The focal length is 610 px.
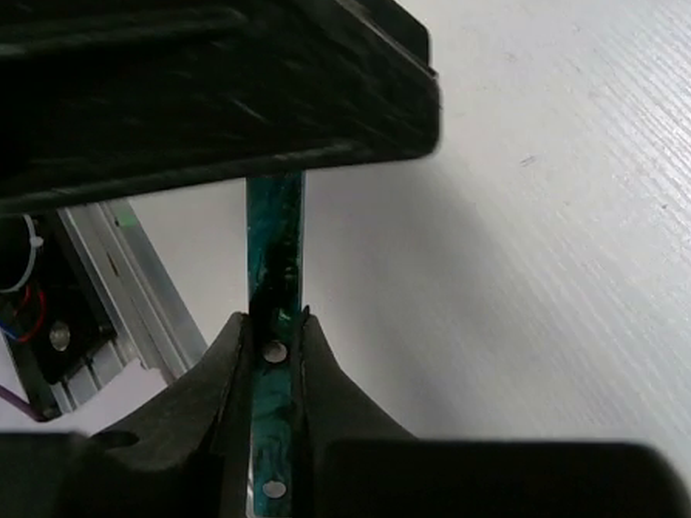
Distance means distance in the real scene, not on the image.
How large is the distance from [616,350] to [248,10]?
0.225 meters

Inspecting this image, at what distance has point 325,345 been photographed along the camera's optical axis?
4.77 inches

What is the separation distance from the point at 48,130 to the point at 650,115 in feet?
0.790

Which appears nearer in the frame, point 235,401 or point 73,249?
point 235,401

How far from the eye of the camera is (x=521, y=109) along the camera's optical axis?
28.0cm

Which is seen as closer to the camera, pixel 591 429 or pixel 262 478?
pixel 262 478

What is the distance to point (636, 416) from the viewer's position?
0.840ft

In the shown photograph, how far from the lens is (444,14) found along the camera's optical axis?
0.977ft

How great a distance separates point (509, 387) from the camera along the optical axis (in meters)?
0.279

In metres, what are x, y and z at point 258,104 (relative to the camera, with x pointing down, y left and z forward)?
(-0.025, 0.014, 0.096)

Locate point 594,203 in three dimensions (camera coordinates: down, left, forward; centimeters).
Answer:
(-2.4, -10.6, 26.6)

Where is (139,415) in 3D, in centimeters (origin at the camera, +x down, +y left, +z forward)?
(2.2, 2.9, 8.3)

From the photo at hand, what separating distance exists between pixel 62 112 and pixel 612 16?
24.7 cm

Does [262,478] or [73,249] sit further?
[73,249]

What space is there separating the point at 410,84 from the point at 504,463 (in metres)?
0.073

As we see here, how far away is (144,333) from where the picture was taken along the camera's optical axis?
385mm

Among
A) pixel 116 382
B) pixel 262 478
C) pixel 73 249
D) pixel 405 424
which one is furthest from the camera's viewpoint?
pixel 73 249

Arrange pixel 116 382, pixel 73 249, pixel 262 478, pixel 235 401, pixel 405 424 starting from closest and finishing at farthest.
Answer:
1. pixel 235 401
2. pixel 262 478
3. pixel 405 424
4. pixel 116 382
5. pixel 73 249

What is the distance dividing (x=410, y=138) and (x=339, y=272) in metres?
0.222

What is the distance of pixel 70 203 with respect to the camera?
0.310 ft

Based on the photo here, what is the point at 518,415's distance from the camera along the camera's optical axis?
0.908 feet

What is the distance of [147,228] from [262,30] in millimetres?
312

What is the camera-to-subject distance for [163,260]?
0.375 metres
